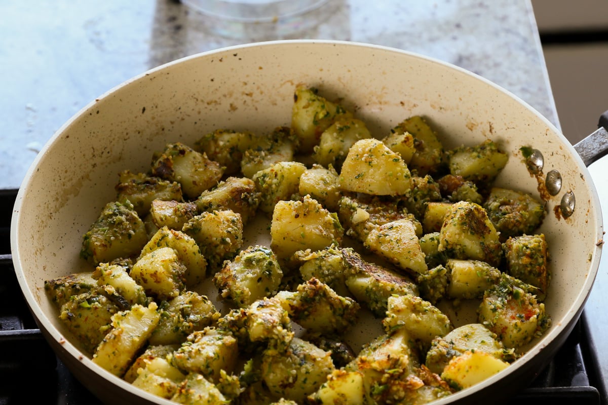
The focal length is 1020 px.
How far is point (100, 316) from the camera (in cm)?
46.6
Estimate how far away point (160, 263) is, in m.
0.482
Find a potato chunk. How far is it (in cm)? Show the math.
Pixel: (464, 344)
Edge pixels: (426, 353), (511, 349)
Apparent size = √((511 - 426)² + (353 - 349)²) = 85 px
Physical size ≈ 3.8 cm
Distance = focal length × physical size / apparent size = 1020 × 3.8 / 85 = 45.6 cm
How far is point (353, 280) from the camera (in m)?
0.485
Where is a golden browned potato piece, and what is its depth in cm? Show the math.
Pixel: (187, 169)
Edge pixels: (155, 157), (218, 180)
Apparent size = √((218 - 155)² + (180 - 157)²) = 67 px
Physical size ≈ 3.6 cm
Distance = focal length × physical size / apparent size = 1020 × 3.6 / 67 = 54.8 cm
